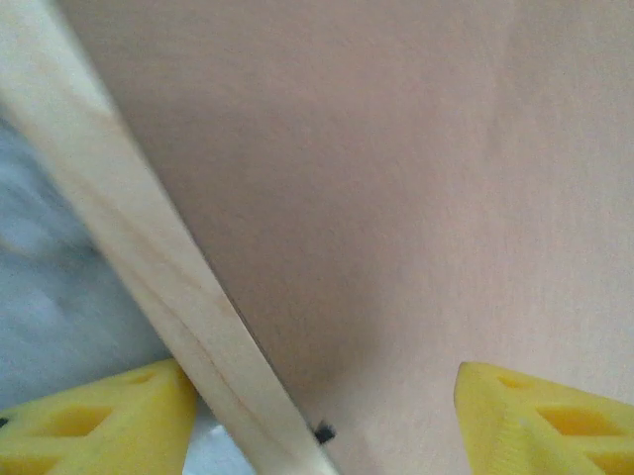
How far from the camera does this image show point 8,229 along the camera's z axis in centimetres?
7.7

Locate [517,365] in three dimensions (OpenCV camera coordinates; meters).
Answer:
(0.075, 0.049, 0.148)

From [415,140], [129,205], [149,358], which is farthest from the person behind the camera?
[415,140]

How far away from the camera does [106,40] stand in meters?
0.08

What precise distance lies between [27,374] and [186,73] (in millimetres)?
73

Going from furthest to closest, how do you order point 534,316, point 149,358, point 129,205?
1. point 534,316
2. point 149,358
3. point 129,205

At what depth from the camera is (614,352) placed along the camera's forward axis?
0.18 meters

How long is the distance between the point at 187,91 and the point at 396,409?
0.359ft

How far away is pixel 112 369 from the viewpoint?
0.283 ft

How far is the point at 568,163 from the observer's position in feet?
0.50

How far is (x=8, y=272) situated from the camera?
77 mm

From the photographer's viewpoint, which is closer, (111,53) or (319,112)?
(111,53)

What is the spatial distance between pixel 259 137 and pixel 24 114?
0.05 m

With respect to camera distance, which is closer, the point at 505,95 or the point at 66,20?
the point at 66,20

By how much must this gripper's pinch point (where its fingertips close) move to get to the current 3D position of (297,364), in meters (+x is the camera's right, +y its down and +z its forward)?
(-0.008, 0.000, 0.014)

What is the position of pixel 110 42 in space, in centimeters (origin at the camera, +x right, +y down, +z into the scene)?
(-4.5, -4.2, 8.2)

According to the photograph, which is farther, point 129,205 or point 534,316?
point 534,316

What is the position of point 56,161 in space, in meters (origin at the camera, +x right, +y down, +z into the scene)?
(-0.044, -0.013, 0.064)

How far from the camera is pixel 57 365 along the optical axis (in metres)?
0.08

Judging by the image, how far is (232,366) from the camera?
8.0cm

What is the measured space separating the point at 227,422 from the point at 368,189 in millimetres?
70

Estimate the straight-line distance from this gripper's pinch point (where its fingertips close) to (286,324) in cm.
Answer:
2.0

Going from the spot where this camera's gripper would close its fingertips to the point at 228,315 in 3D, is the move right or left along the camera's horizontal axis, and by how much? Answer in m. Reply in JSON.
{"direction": "left", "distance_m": 0.020}

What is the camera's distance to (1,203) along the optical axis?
0.08m

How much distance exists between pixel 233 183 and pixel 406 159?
53 millimetres

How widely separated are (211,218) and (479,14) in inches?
4.30

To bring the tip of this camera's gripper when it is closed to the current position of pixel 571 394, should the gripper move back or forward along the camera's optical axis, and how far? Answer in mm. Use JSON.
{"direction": "back", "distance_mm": 21}
